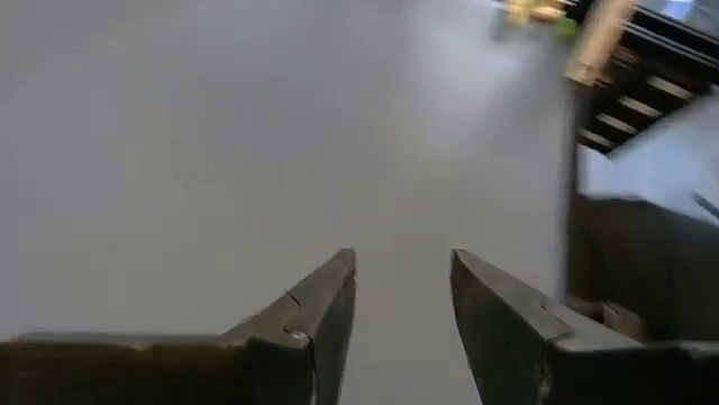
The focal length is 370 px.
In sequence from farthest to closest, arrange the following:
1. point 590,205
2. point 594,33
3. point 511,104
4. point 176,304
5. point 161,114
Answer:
1. point 594,33
2. point 511,104
3. point 590,205
4. point 161,114
5. point 176,304

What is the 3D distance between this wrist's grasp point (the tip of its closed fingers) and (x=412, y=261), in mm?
196

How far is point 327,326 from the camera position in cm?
7.0

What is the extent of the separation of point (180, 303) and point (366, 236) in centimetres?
14.5

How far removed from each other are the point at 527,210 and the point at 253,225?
252 mm

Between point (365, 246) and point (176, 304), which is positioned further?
point (365, 246)

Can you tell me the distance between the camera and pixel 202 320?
250 millimetres

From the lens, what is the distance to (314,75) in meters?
0.35

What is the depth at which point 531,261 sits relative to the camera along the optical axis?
32.8cm

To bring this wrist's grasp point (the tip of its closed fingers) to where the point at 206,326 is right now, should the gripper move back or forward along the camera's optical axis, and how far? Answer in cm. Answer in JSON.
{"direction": "forward", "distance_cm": 14.0}

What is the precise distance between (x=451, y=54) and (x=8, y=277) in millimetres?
431

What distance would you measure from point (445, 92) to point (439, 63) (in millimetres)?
40

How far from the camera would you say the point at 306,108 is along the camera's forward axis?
33.7 cm

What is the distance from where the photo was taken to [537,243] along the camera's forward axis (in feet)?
1.10

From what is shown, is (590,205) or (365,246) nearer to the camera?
(365,246)

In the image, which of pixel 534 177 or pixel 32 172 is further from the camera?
pixel 534 177

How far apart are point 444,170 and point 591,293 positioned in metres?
0.17

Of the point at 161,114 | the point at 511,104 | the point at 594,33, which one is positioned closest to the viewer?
the point at 161,114

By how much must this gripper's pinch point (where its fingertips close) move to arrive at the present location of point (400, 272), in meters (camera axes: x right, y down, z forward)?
(0.020, 0.035, 0.186)

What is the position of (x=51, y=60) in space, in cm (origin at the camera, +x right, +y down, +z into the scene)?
(-25.9, -12.1, 29.9)

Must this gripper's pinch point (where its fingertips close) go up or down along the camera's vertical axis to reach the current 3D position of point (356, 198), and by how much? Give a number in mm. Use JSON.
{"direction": "up", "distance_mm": 26}

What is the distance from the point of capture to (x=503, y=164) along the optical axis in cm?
36.4

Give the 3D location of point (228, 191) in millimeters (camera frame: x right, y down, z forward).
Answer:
(-107, -12, 290)

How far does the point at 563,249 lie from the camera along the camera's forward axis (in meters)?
0.34

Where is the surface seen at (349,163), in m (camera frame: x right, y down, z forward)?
(-0.011, -0.038, 0.325)

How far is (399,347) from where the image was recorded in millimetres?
273

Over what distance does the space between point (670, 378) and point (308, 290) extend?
0.195 ft
